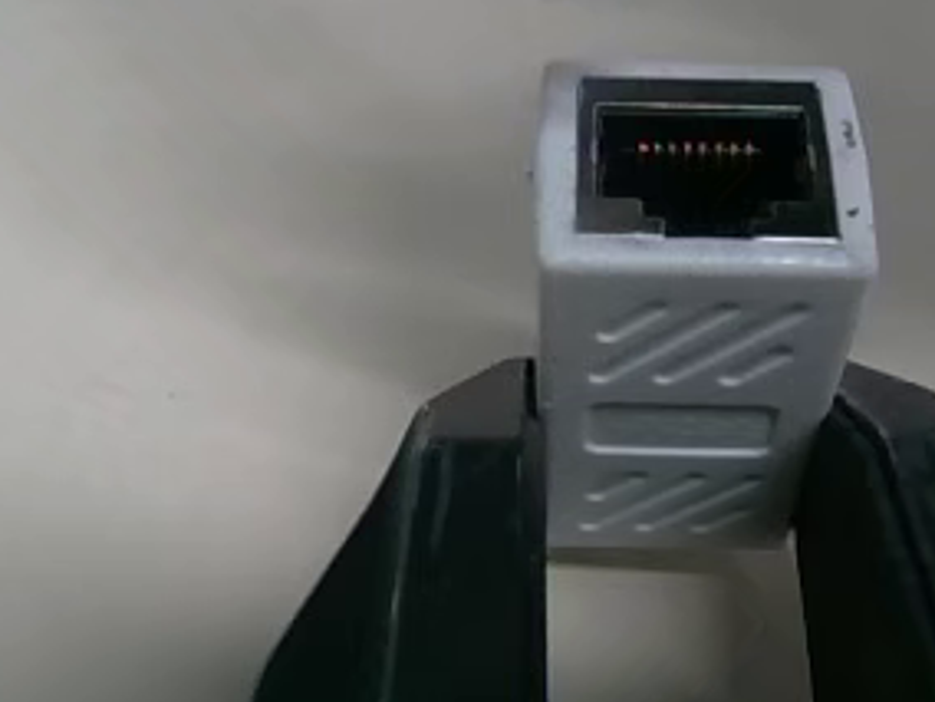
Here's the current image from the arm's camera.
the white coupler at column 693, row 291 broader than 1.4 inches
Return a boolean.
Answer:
false
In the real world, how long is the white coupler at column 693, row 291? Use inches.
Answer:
1.4
